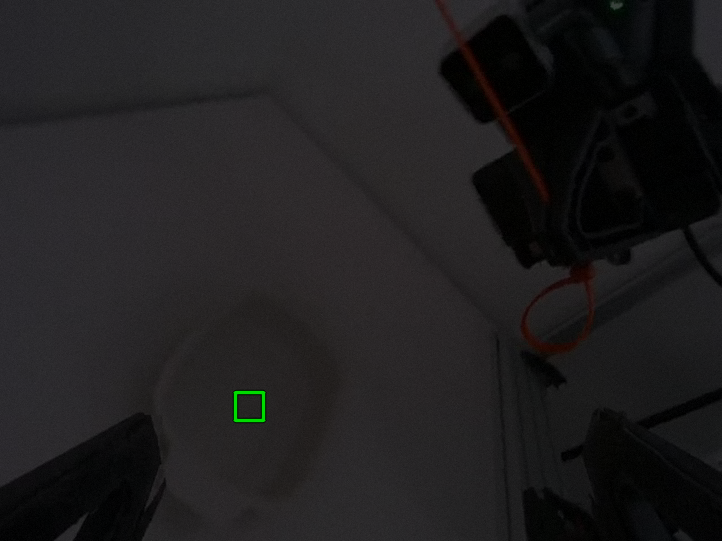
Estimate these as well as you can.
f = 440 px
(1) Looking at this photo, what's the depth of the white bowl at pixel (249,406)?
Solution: Approximately 38.6 cm.
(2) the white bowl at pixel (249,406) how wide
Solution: 14.2 cm or so.
